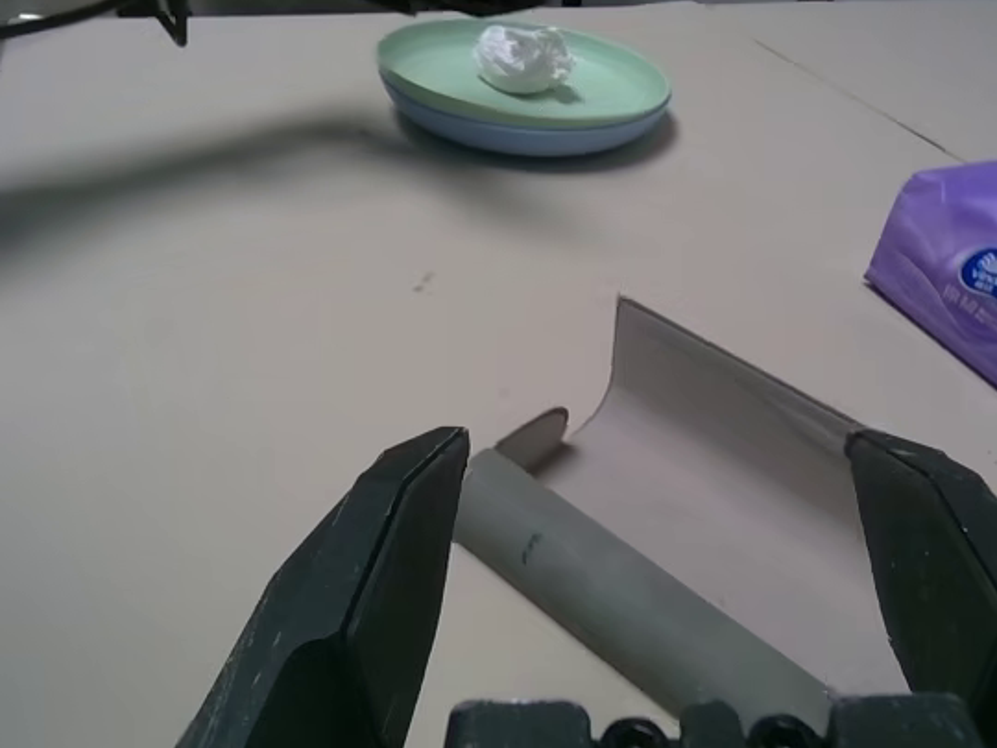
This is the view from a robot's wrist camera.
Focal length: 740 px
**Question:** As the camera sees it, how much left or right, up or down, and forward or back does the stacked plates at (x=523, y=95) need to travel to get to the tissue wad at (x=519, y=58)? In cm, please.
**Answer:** Left: 0.1 centimeters / up: 1.5 centimeters / back: 2.1 centimeters

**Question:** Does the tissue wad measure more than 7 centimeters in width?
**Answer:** No

